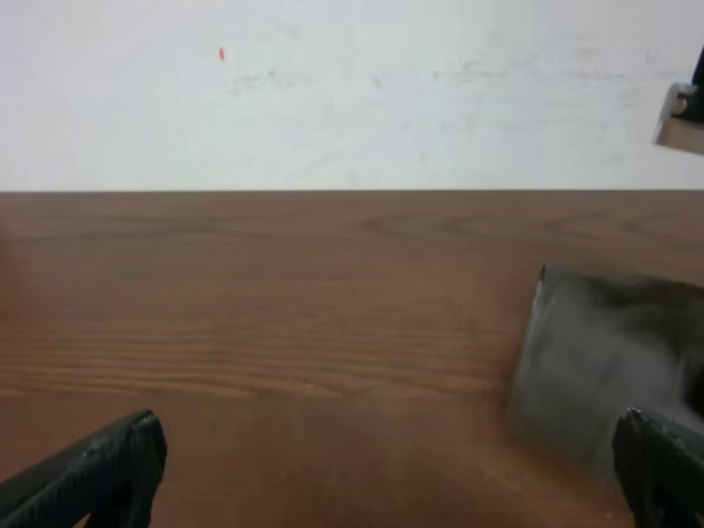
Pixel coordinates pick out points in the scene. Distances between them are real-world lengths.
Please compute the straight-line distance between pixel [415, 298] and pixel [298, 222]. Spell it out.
Nineteen centimetres
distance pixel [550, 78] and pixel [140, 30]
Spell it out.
Forty-five centimetres
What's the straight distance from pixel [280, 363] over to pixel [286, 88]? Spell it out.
Thirty-three centimetres
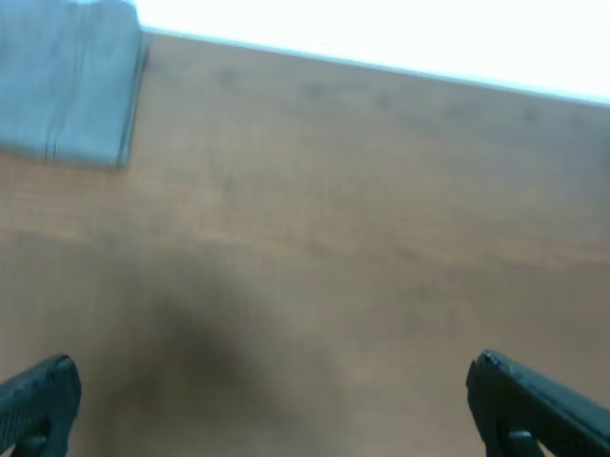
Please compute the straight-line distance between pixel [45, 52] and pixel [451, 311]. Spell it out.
Forty-three centimetres
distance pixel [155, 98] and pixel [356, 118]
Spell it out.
Twenty-three centimetres
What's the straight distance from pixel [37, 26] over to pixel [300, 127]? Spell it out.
Twenty-eight centimetres
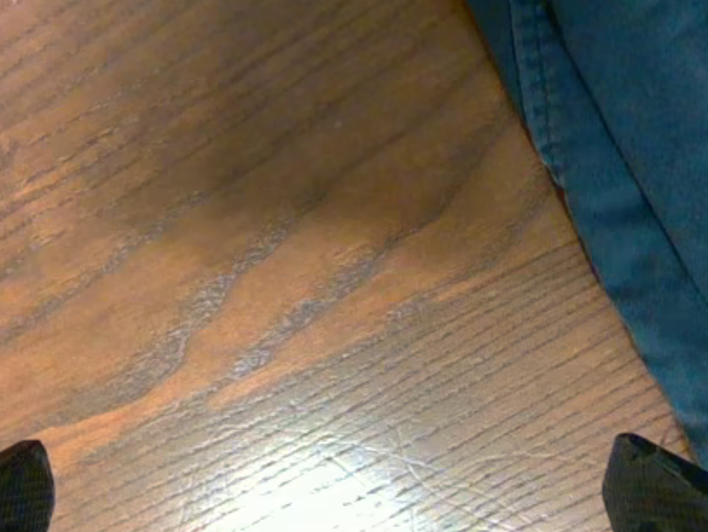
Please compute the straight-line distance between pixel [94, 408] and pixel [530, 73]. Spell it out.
Seventeen centimetres
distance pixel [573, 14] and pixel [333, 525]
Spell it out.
Seventeen centimetres
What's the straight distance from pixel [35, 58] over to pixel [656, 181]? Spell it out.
Nineteen centimetres
